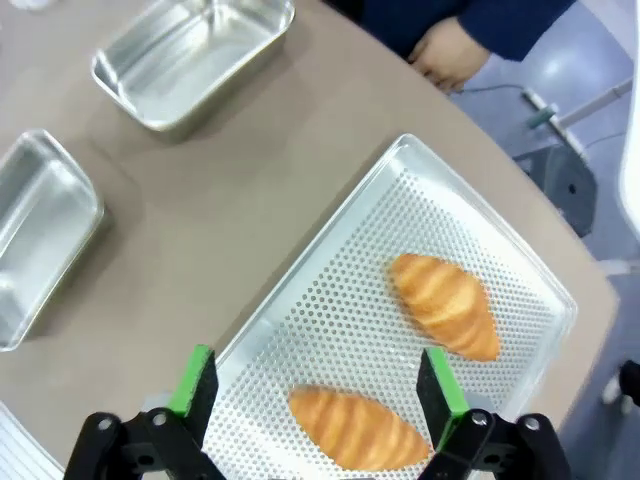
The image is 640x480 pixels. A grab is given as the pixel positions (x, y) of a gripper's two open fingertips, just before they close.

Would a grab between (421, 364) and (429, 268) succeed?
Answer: No

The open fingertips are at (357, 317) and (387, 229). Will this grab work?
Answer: No

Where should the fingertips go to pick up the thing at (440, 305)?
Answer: [[420, 343], [472, 270]]

